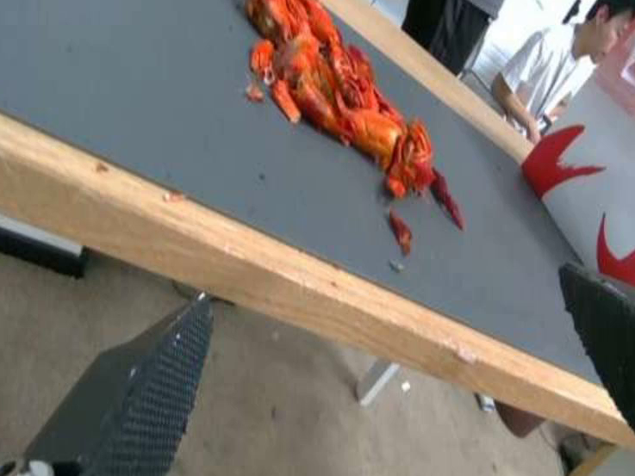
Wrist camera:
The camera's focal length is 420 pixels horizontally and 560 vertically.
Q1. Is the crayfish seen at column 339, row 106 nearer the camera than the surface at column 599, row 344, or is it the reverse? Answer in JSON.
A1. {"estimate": "surface at column 599, row 344"}

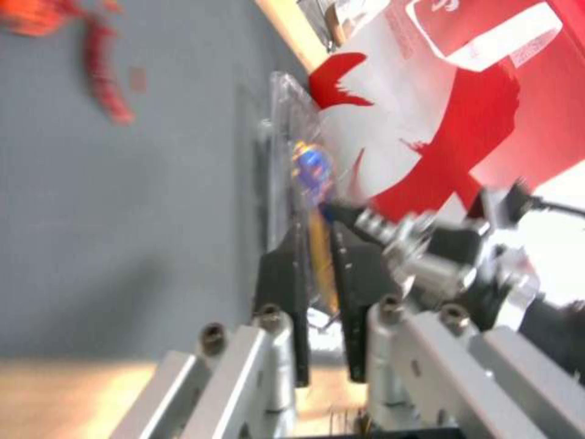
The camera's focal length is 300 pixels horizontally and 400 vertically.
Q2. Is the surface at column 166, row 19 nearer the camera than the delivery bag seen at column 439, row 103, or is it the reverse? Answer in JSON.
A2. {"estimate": "surface at column 166, row 19"}

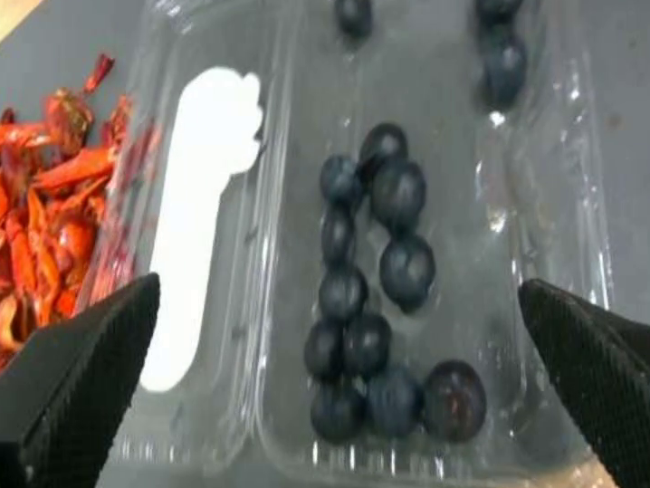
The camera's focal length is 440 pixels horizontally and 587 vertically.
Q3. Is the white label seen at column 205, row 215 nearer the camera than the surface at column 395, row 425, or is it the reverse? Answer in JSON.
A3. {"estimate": "surface at column 395, row 425"}

